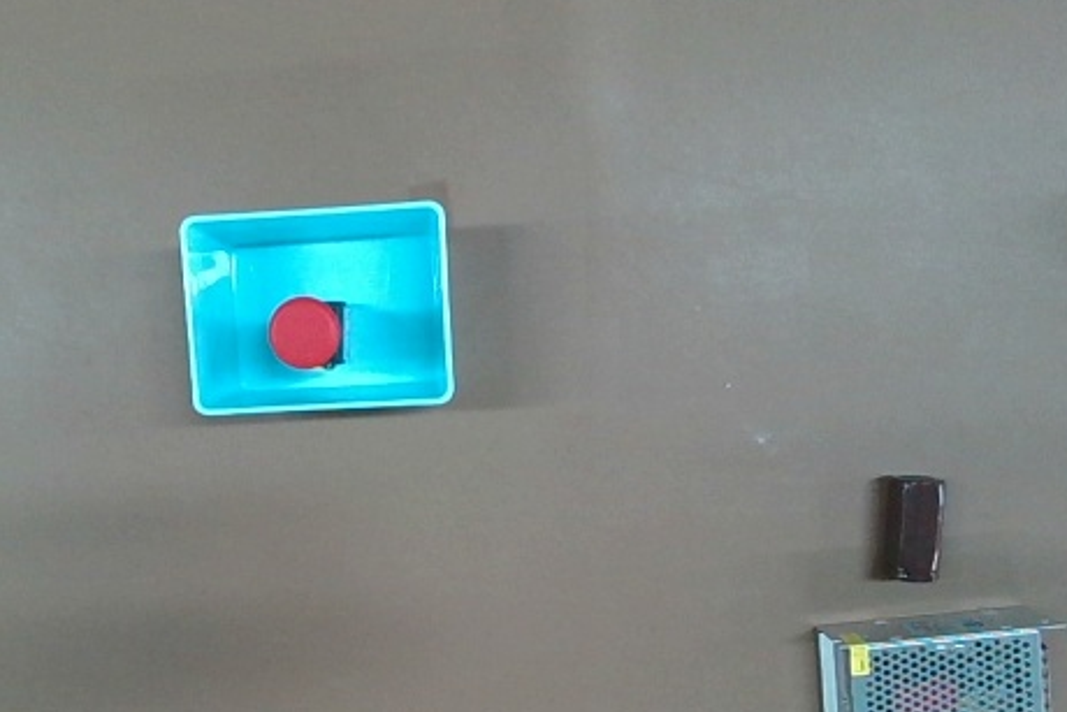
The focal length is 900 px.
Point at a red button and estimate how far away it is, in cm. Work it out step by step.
Location: (305, 335)
Opposite edges: (270, 332), (342, 332)
Apparent size = 342 - 270 = 72 px
Actual size ≈ 3.8 cm
Depth = focal length × actual size / apparent size = 900 × 3.8 / 72 = 47.5 cm
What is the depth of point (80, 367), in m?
0.570
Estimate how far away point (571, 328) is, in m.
0.551
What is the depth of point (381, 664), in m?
0.581
